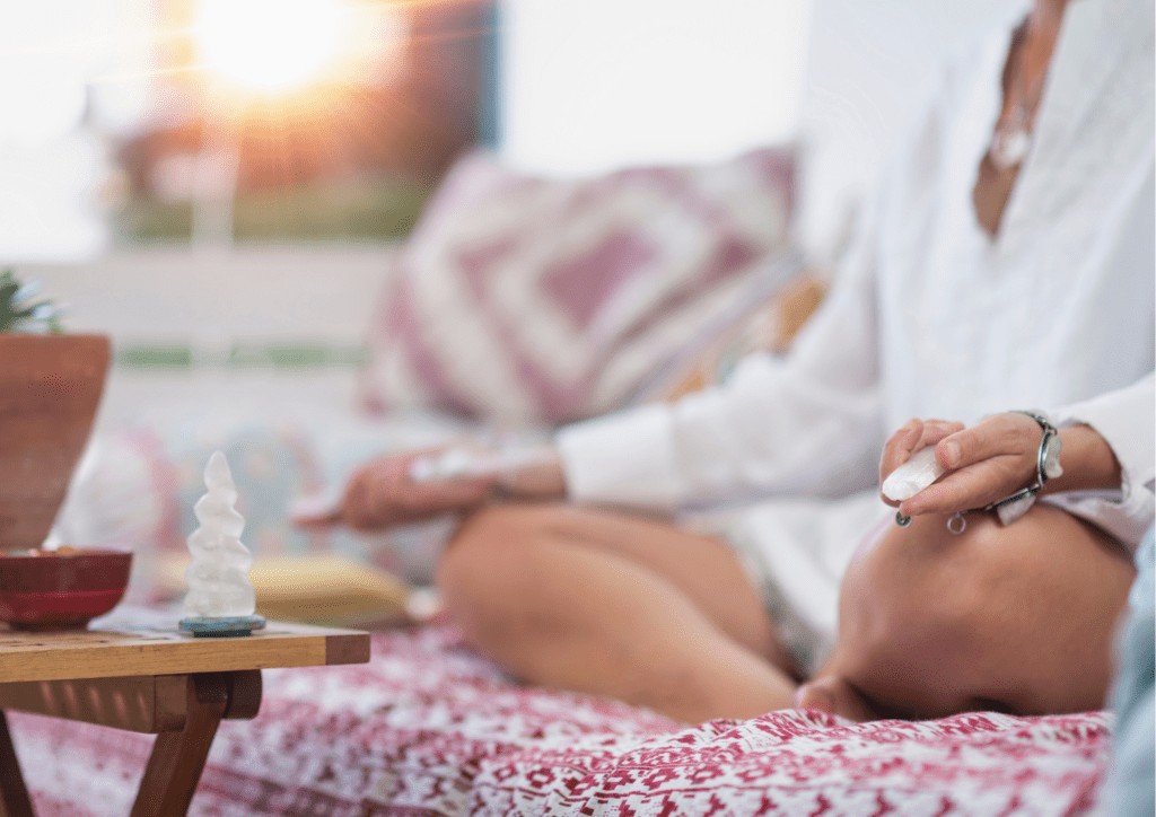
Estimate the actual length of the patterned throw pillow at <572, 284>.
About 0.50 metres.

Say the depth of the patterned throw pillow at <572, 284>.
About 1.94 metres.

